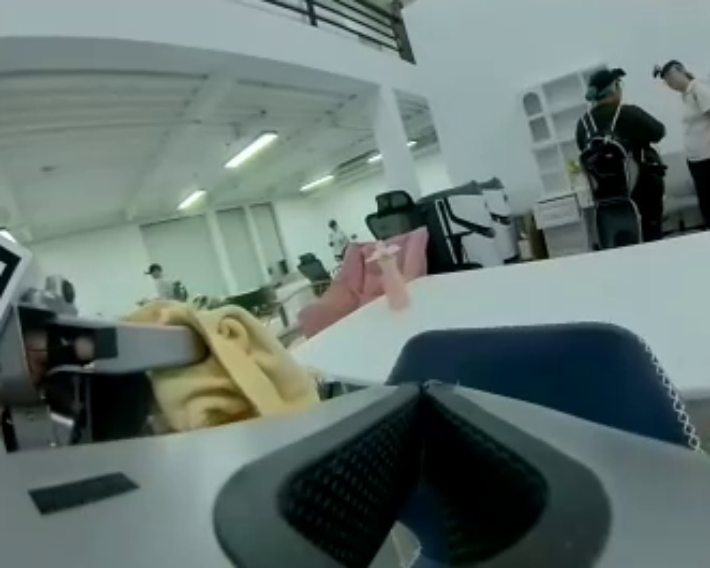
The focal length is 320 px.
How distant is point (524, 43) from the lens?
2459mm

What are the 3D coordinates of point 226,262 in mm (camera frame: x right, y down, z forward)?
(-2613, -379, 6614)

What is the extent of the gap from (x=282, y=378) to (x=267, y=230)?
7162 mm

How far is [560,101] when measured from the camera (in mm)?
2396

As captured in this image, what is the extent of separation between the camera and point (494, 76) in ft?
9.121

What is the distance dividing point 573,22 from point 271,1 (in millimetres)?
2977

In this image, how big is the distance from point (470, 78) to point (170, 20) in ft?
9.682

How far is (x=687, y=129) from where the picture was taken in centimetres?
141.1

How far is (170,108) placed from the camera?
281.7 centimetres

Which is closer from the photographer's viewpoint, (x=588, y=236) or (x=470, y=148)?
(x=588, y=236)

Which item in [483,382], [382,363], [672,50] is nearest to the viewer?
[483,382]

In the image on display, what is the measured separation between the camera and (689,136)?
140.9 cm

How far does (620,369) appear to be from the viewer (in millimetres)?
239

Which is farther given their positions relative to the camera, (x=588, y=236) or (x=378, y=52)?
(x=378, y=52)

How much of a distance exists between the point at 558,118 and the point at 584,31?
0.996 meters

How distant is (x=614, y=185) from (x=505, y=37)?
232.8 centimetres

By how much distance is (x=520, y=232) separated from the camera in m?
2.807

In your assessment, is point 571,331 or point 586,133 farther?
point 586,133

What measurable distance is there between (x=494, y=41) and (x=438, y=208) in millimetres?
2157

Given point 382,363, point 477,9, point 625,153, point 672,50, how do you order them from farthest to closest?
point 477,9
point 672,50
point 625,153
point 382,363

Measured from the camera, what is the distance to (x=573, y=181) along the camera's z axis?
8.457 ft

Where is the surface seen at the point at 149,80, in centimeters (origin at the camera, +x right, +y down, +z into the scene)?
(-181.5, -157.9, 225.6)

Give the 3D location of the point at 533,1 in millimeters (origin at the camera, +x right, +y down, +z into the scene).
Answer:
(1758, -2957, 2239)
